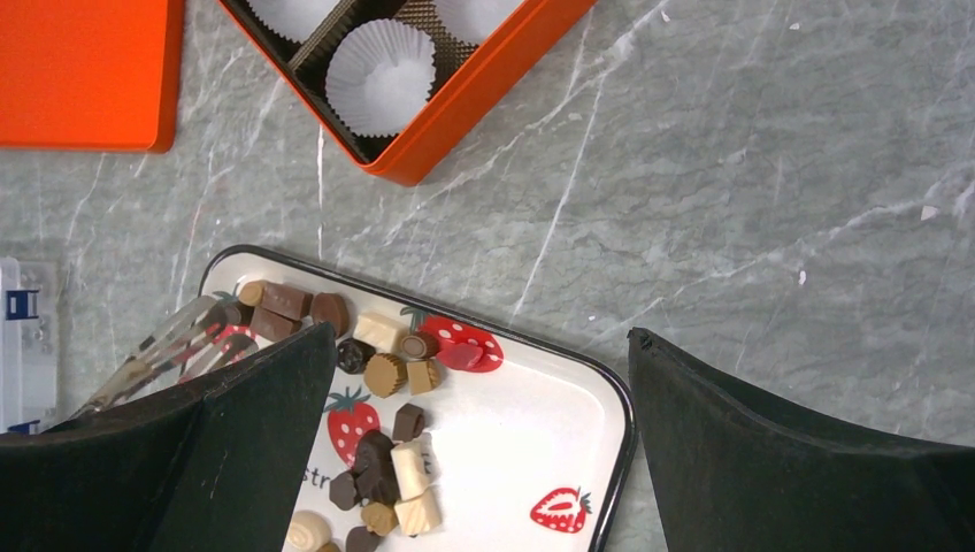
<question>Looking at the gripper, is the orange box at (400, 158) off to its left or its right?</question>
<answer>Relative to the gripper, the orange box at (400, 158) is on the left.</answer>
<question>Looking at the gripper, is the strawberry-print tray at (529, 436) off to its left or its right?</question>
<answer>Relative to the gripper, the strawberry-print tray at (529, 436) is on the right.</answer>
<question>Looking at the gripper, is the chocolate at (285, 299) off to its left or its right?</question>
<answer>Relative to the gripper, the chocolate at (285, 299) is on the left.</answer>
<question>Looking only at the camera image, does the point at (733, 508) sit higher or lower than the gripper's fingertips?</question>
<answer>In the camera image, the point at (733, 508) appears lower than the gripper's fingertips.</answer>
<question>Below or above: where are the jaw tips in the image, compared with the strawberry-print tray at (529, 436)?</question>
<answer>In the image, the jaw tips are above the strawberry-print tray at (529, 436).</answer>
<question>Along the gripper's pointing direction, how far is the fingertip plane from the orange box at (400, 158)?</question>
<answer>For the fingertips to be even with the orange box at (400, 158), the arm must advance 183mm.</answer>
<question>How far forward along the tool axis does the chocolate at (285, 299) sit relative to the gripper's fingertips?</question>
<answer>Along the tool axis, the chocolate at (285, 299) sits beyond the tool tip by 147mm.</answer>
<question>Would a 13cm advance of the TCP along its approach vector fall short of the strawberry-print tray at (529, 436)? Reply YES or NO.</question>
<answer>NO.</answer>
